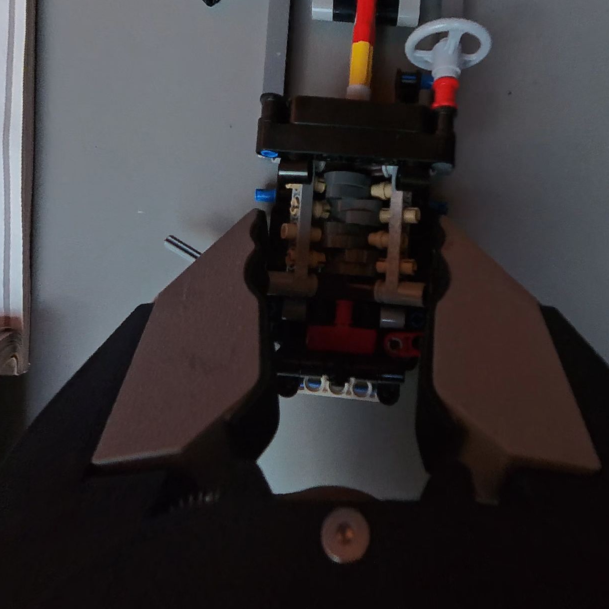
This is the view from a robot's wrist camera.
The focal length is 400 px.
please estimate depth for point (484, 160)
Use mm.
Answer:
It's 146 millimetres away.
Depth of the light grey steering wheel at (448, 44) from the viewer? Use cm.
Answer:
Looks like 10.3 centimetres.
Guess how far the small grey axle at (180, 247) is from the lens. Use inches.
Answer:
It's roughly 6.2 inches from the lens.
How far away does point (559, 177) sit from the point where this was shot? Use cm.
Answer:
It's roughly 14.3 centimetres from the lens.
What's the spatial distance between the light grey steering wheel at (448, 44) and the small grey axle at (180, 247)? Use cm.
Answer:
Best guess: 11.5 centimetres.
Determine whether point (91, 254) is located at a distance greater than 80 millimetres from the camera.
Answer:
yep
